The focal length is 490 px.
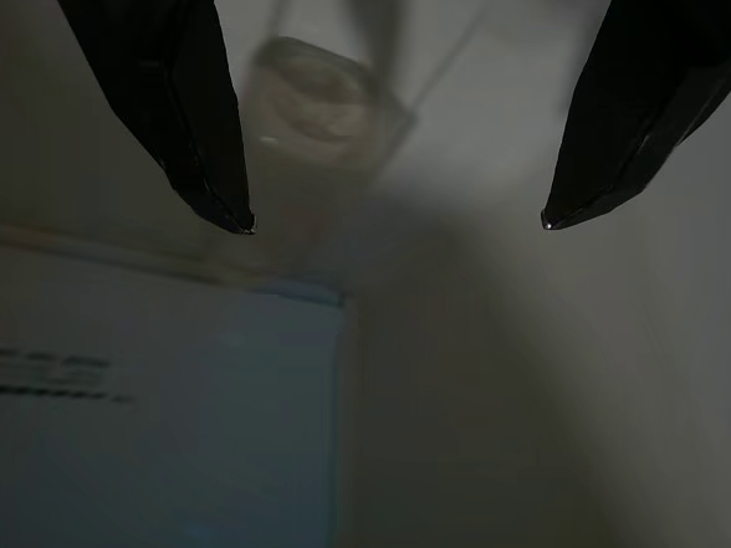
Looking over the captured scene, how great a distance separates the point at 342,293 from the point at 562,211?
253 mm

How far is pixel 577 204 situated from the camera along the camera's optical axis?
96 mm

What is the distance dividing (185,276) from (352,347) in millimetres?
119

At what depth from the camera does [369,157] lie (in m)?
0.21

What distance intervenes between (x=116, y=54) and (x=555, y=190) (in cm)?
8.5

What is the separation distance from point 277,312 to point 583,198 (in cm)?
25.7

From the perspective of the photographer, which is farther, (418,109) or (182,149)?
(418,109)

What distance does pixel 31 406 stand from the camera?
248 millimetres

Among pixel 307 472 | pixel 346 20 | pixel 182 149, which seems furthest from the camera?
pixel 307 472

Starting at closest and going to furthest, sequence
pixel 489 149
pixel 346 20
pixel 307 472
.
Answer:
pixel 346 20
pixel 489 149
pixel 307 472

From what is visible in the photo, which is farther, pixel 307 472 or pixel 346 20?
pixel 307 472

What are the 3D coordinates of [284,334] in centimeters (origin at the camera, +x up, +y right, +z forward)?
(-4.0, -5.4, 32.4)

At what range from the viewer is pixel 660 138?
0.07m

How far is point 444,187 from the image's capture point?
0.757ft

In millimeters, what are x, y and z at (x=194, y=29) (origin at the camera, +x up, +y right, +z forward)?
(35, -24, 70)

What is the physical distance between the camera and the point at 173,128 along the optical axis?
0.237 ft

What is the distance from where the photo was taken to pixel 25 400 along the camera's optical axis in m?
0.25

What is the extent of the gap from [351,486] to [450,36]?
25.7 cm

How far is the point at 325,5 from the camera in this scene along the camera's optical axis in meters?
0.15

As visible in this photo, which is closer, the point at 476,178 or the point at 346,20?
the point at 346,20

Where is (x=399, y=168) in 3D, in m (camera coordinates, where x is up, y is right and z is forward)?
(0.047, 0.015, 0.221)

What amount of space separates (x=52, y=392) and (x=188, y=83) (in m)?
0.25

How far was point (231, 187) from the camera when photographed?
0.311 feet
